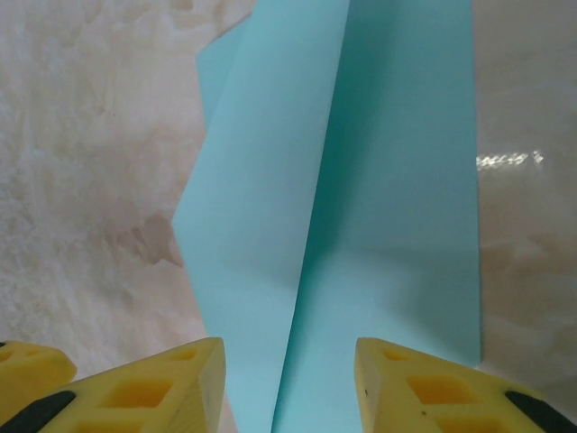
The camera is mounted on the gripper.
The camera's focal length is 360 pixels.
Input: To aim straight at the paper located at <391, 265>, how far up or down in the gripper's frame should the gripper travel in centimeters?
Output: up by 1.6 cm
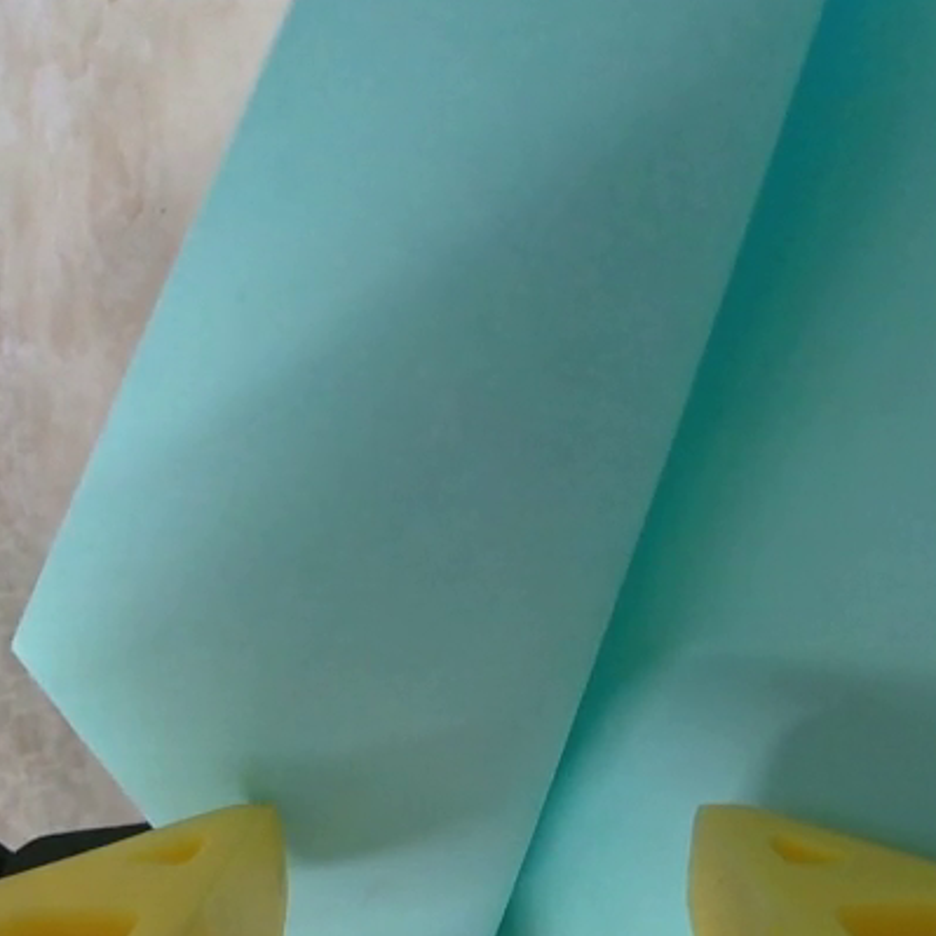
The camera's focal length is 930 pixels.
Input: To aim straight at the paper located at <334, 571>, how far up or down in the gripper's frame should the gripper travel in centimeters?
Output: up by 2.8 cm
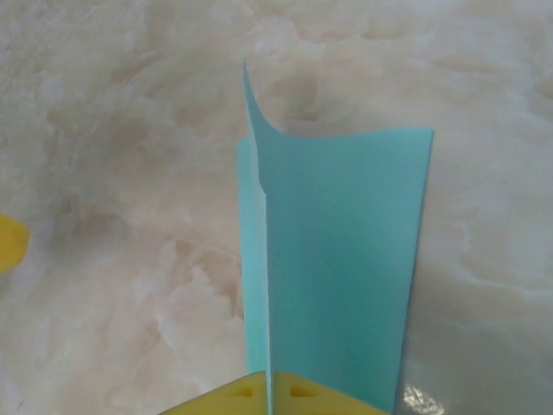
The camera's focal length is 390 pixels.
Input: To aim straight at the paper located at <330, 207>, how far up or down in the gripper's frame should the gripper travel in centimeters?
Output: up by 2.3 cm
